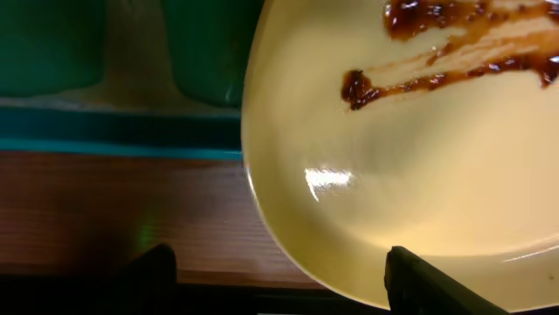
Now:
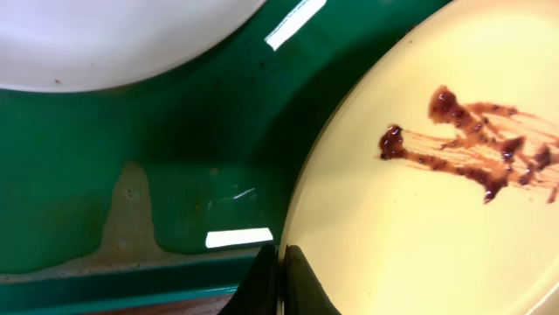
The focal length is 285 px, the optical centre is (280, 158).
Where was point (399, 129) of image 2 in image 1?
moved
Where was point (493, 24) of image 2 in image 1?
out of view
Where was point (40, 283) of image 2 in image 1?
[37, 111]
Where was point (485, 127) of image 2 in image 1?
moved
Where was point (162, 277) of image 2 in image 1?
[180, 129]
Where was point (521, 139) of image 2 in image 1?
out of view
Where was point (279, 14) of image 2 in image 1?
out of view
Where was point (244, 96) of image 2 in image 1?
out of view
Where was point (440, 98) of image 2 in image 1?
moved
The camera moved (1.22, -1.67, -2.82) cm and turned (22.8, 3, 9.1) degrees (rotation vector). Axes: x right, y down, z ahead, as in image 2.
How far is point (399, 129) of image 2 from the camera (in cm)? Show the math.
Same point in image 1: it moved, so can't triangulate
Estimated depth ≈ 9.8 cm
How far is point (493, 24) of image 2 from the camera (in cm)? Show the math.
Same point in image 1: out of view, so can't triangulate
Estimated depth ≈ 9.2 cm
